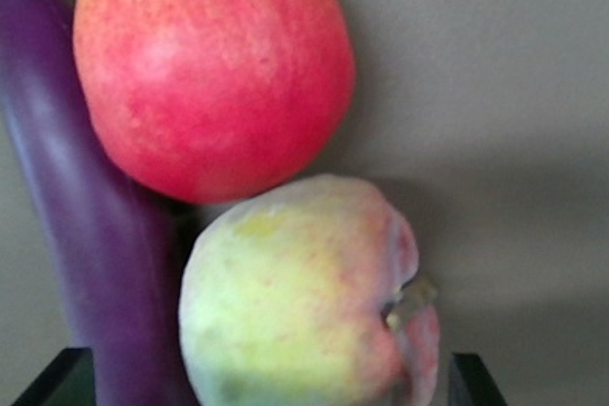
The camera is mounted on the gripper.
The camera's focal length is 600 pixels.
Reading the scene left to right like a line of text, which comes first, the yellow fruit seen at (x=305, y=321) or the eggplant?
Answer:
The eggplant.
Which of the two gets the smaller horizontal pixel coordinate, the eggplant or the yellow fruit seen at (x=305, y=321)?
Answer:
The eggplant.
